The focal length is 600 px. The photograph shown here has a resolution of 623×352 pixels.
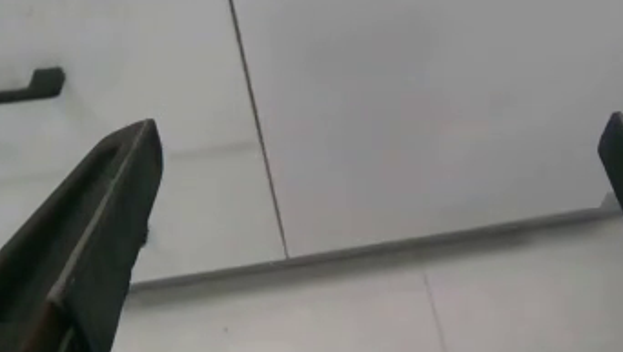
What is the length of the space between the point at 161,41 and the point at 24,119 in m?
0.14

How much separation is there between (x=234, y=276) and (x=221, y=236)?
0.572 feet

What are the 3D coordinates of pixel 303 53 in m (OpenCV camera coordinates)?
(-0.007, -0.098, 0.475)

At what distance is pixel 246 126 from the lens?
0.53 m

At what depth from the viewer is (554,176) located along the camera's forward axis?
66.9 cm

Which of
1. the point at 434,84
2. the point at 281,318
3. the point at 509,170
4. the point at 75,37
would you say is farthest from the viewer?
the point at 281,318

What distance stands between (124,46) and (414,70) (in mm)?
236

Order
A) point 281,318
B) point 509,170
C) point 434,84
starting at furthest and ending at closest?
point 281,318
point 509,170
point 434,84

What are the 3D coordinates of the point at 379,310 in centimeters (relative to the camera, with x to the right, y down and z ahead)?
(8.9, 17.6, 77.6)

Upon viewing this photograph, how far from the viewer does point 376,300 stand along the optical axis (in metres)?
0.79

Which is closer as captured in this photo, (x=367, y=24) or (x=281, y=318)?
(x=367, y=24)

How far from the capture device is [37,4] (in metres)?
0.41

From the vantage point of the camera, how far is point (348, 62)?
1.606 ft

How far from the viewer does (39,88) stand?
1.452 feet

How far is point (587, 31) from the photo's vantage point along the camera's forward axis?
50.4cm

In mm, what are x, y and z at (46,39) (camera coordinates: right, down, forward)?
(-191, -98, 432)

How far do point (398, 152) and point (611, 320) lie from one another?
0.40 meters

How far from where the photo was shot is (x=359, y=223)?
26.74 inches

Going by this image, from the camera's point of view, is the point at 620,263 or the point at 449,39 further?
the point at 620,263

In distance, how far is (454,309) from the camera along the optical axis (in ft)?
2.53

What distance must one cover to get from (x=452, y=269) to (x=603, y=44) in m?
0.38

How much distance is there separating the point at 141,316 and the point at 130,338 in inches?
1.20

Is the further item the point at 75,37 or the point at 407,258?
the point at 407,258
